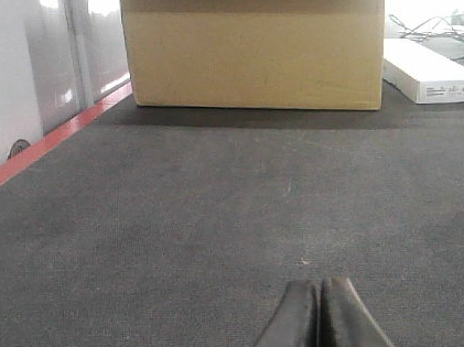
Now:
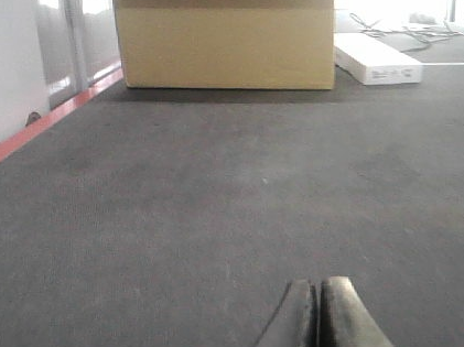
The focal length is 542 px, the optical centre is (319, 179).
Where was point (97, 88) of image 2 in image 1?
[104, 105]
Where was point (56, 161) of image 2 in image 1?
[29, 219]
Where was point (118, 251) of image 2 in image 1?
out of view
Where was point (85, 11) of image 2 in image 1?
[92, 12]
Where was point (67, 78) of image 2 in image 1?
[70, 92]
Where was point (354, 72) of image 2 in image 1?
[402, 87]
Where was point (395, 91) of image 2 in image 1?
[456, 114]
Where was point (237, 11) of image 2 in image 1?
[267, 16]
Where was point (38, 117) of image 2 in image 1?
[25, 145]
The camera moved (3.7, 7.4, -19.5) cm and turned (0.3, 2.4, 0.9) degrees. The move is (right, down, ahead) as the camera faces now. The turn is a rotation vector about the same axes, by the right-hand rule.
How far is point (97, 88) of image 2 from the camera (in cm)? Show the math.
In image 1: (104, 105)
Lens distortion: small
Corrected for the turn = (104, 105) rotated by (-0.3, -2.4, -0.9) degrees = (76, 110)
Shift in y = 110 - 88 = 22 px
Pixels from centre = 110 - 179 = -69 px
Depth = (focal length * move down - pixels from centre * move ahead) / shift = (542 * 7.4 - (-69) * (-19.5)) / 22 = (4010.8 - 1345.5) / 22 = 2665.3 / 22 = 121.2 cm
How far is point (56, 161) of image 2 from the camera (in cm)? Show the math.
In image 1: (29, 219)
Lens distortion: small
Corrected for the turn = (29, 219) rotated by (-0.3, -2.4, -0.9) degrees = (0, 228)
Shift in y = 228 - 161 = 67 px
Pixels from centre = 228 - 179 = 49 px
Depth = (focal length * move down - pixels from centre * move ahead) / shift = (542 * 7.4 - 49 * (-19.5)) / 67 = (4010.8 - (-955.5)) / 67 = 4966.3 / 67 = 74.1 cm
